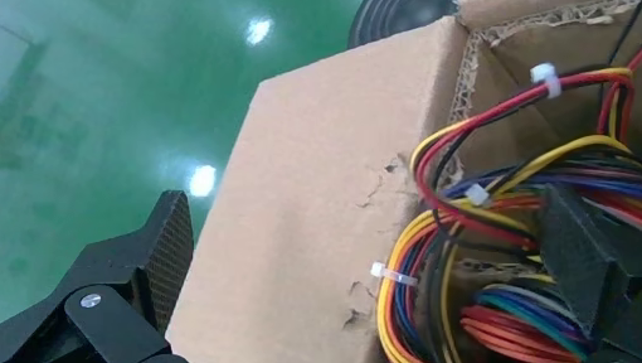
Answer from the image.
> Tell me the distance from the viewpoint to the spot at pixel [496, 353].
Roughly 16.7 cm
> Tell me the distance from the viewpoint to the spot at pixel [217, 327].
Roughly 23.0 cm
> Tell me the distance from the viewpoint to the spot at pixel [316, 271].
Roughly 20.5 cm
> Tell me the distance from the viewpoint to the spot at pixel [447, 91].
Roughly 20.5 cm
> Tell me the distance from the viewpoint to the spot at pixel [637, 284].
Roughly 11.0 cm
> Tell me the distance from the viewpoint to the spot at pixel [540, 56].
Roughly 20.5 cm
